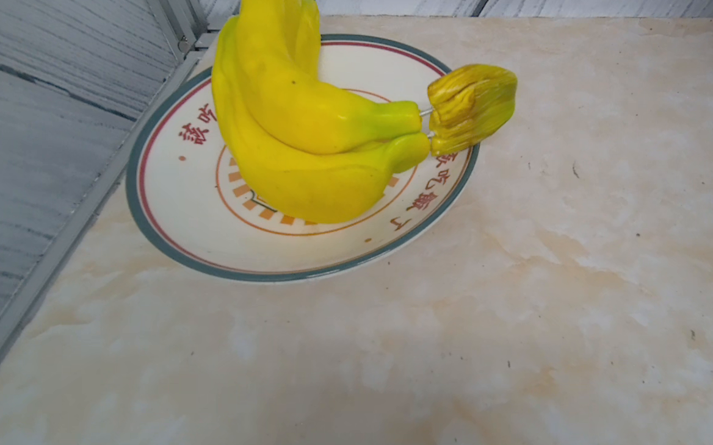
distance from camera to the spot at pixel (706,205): 20.0 cm
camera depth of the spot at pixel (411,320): 18.9 cm
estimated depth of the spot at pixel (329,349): 18.7 cm
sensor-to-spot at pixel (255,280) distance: 18.6 cm
